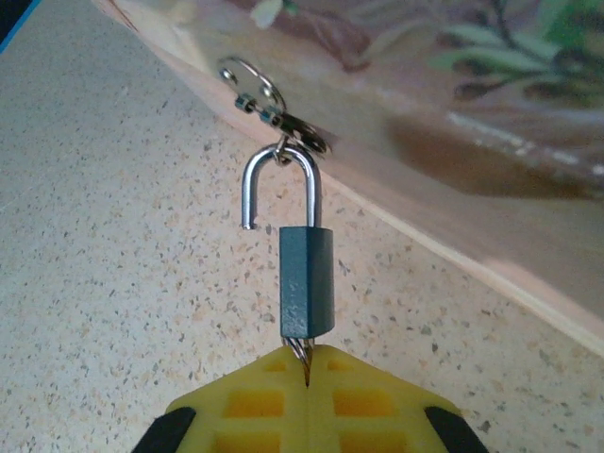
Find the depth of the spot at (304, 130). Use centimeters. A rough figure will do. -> approx. 9 centimeters
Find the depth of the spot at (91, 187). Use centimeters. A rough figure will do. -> approx. 24 centimeters
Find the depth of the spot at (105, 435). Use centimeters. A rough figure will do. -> approx. 16 centimeters
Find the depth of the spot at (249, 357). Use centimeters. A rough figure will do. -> approx. 14 centimeters
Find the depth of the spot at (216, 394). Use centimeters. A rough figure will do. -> approx. 7 centimeters
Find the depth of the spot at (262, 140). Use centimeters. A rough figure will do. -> approx. 17 centimeters
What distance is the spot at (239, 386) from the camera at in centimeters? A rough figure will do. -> approx. 7 centimeters
